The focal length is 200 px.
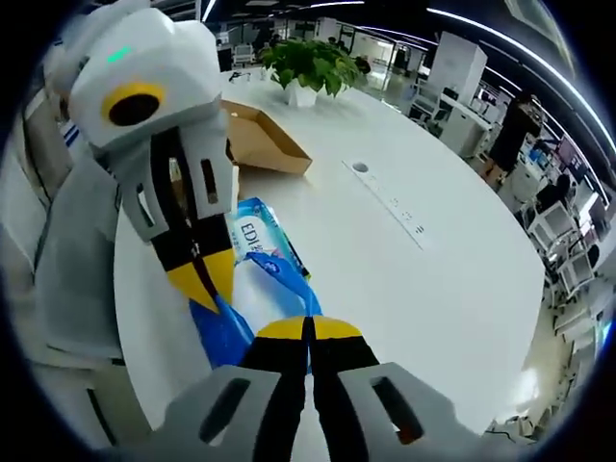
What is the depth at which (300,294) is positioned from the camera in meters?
0.157

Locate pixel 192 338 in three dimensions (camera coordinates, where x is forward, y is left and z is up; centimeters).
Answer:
(21.6, 16.0, -15.4)

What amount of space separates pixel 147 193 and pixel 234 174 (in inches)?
2.21

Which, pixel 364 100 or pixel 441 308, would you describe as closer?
pixel 441 308

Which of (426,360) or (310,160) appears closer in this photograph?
(426,360)

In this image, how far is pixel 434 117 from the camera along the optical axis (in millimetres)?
2268

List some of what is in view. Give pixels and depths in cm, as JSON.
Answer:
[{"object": "desk", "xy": [452, 260], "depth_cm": 34.2}]

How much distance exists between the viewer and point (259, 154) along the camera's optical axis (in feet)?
1.027

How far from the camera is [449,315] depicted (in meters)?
0.271

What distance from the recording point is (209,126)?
0.094 metres

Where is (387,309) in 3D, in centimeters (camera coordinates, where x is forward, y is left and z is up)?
(27.6, -12.0, -12.6)

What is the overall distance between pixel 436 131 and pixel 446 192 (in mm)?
2905

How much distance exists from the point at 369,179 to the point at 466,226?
0.958 ft

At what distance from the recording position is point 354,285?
0.972 feet

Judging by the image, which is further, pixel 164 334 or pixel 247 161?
pixel 247 161

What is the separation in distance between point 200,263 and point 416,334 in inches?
12.13

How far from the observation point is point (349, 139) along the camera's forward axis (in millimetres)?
574

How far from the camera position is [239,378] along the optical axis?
5.0cm
